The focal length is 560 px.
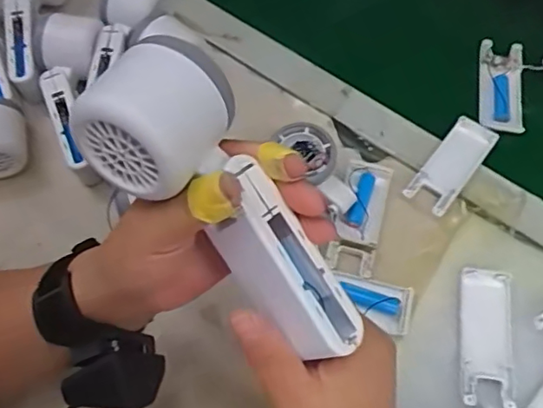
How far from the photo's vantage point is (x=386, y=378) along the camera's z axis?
280 mm

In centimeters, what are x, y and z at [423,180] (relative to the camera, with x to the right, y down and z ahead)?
(13.4, -2.1, 49.1)

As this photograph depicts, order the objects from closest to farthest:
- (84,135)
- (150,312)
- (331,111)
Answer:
(84,135) → (150,312) → (331,111)

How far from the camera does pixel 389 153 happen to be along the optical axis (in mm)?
512

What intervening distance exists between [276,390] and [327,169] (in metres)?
0.23

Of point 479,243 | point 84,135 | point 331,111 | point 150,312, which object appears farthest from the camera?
point 331,111

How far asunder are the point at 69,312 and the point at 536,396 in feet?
1.11

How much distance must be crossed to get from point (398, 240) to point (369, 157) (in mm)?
81

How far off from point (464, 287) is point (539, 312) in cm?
5.8

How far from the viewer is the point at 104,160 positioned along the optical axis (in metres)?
0.25

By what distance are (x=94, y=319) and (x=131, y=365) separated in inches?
1.30

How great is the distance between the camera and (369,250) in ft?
1.53

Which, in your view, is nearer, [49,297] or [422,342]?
[49,297]

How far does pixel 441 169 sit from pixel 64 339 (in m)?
0.34

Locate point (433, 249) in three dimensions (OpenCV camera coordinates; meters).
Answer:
(0.137, 0.039, 0.472)

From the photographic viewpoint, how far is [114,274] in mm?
277

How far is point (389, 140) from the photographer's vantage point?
1.709 feet

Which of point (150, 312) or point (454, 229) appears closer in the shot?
point (150, 312)

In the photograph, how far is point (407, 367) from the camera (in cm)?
42.8

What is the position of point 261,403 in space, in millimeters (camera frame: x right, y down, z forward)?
(-8, 150, 421)

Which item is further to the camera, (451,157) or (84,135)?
(451,157)

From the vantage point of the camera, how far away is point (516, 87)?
1.780 feet

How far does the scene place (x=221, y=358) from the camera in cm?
43.0
